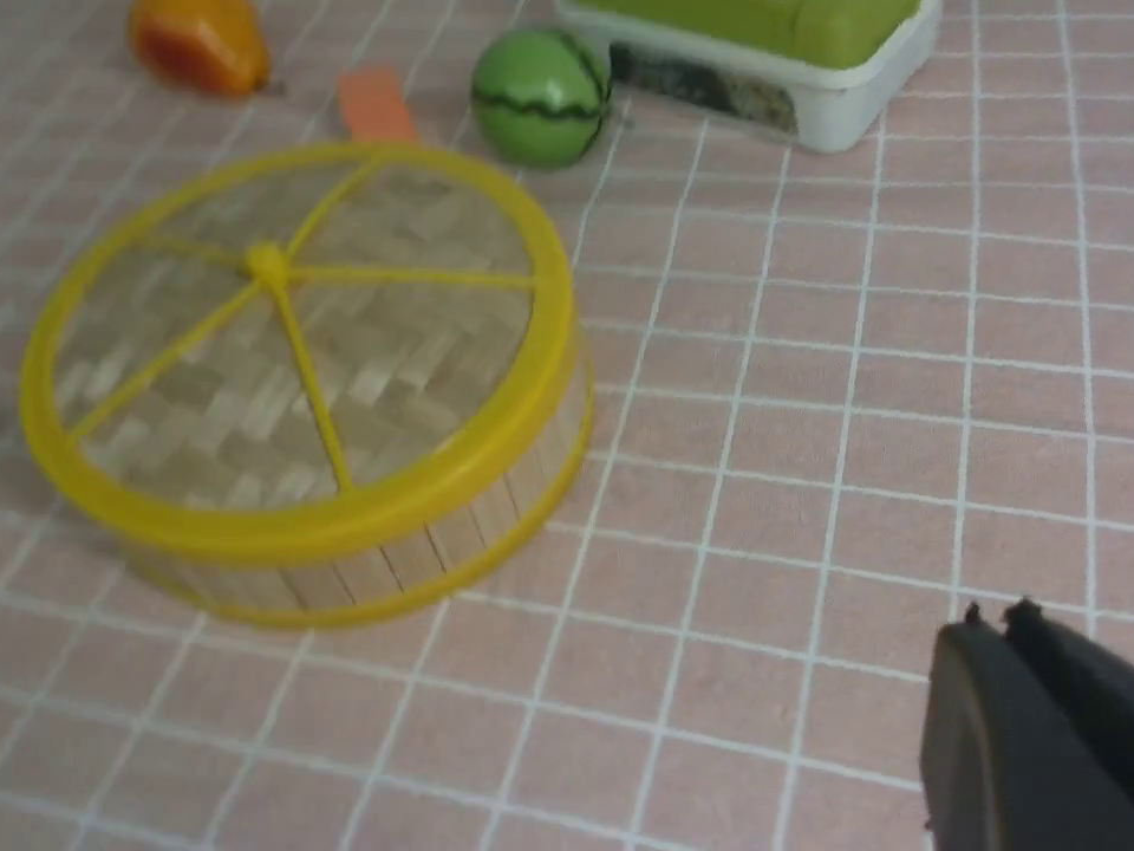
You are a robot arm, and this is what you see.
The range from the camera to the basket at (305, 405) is 39.7 cm.
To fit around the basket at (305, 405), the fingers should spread 21.5 cm.
